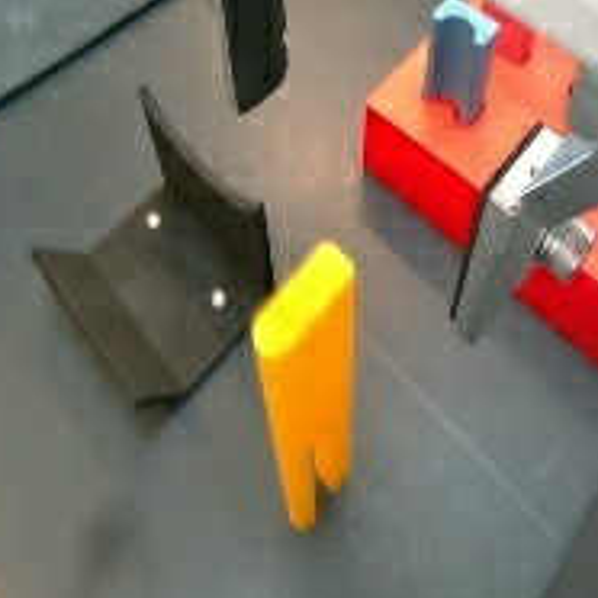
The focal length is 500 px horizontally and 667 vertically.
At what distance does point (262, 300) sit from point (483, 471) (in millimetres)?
161

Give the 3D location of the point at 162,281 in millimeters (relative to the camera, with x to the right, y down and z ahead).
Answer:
(-94, -9, 353)

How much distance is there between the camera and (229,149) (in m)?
0.414

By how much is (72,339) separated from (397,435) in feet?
0.722

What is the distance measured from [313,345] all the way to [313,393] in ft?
0.088

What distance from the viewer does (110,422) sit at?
319 mm

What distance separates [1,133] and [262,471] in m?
0.326

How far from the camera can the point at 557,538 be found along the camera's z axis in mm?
271

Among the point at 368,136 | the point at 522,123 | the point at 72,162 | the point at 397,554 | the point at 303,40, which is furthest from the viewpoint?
the point at 303,40

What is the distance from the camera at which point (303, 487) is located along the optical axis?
244 millimetres

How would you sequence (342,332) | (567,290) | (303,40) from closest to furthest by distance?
(342,332) < (567,290) < (303,40)

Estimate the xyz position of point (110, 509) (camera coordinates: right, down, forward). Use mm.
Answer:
(-107, 90, 296)

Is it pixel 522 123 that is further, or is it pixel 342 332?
pixel 522 123

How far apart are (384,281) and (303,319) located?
0.643ft

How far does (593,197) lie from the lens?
0.288 feet

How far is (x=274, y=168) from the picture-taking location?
40.1 cm

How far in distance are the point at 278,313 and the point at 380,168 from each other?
9.45 inches

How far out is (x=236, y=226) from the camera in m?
0.321

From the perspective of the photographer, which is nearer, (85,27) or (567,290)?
(567,290)

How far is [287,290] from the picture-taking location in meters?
0.169

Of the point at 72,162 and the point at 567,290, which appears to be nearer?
the point at 567,290

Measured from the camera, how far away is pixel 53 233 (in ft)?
1.272

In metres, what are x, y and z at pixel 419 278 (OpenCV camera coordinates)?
(0.085, -0.011, 0.349)
